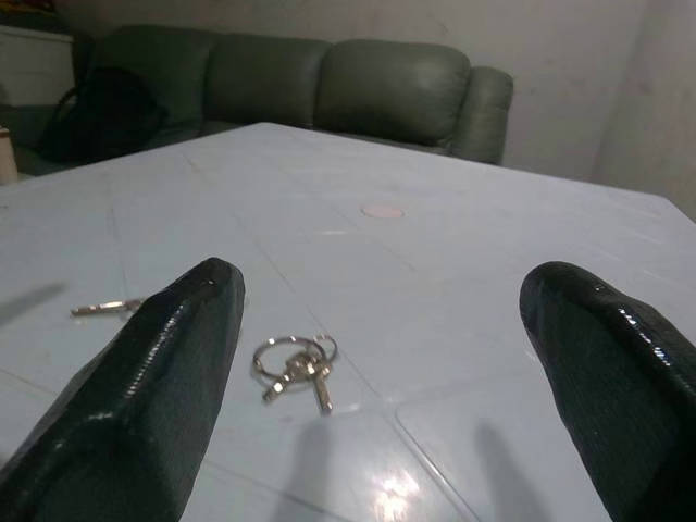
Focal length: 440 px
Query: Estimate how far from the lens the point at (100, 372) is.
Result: 0.060 m
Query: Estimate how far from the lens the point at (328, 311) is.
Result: 0.307 m
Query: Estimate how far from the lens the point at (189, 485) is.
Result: 0.074 m
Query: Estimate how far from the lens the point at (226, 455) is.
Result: 0.196 m
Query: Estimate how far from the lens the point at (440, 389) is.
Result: 0.246 m
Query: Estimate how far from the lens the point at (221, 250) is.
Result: 0.382 m
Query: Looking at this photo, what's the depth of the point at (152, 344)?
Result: 0.065 m
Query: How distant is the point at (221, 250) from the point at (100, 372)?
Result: 0.330 m
